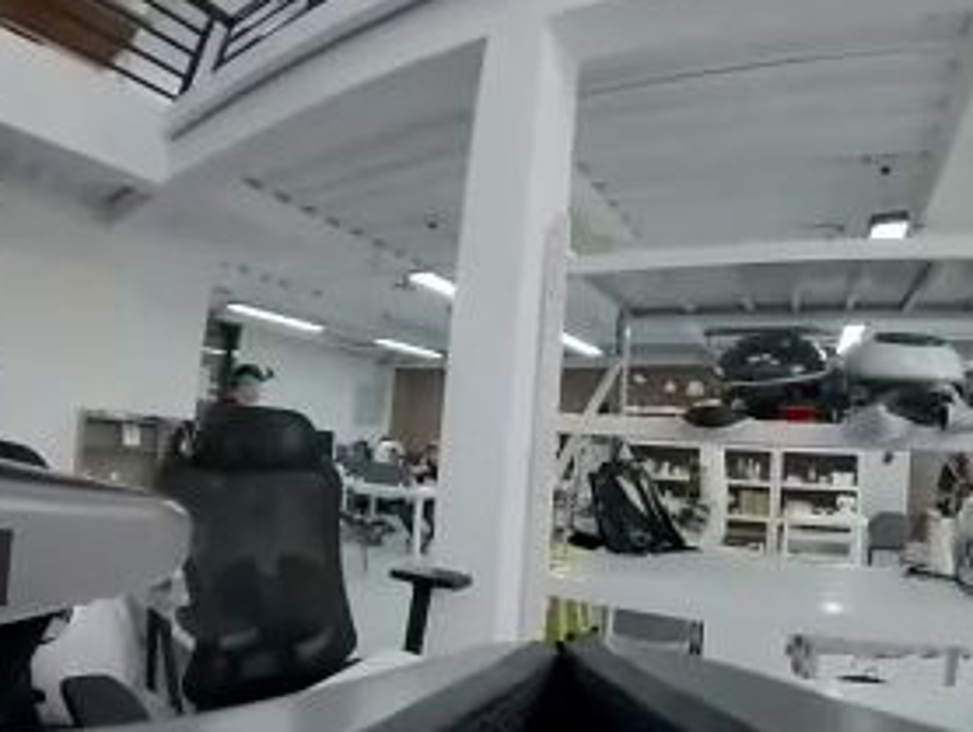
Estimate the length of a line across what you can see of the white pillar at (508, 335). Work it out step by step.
Physical size ≈ 28.8 cm
Endpoints: (450, 331), (558, 339)
Size in the image = √((558 - 450)² + (339 - 331)²) = 108 px
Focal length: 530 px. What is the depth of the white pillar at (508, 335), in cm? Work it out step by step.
Distance from the camera = focal length · physical size / size in the image = 530 · 28.8 / 108 = 141.3 cm
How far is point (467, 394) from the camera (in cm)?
135.5
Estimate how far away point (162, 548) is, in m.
0.123
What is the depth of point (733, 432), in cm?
111.1
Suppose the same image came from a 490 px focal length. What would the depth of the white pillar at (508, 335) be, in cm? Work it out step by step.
Distance from the camera = focal length · physical size / size in the image = 490 · 28.8 / 108 = 130.7 cm
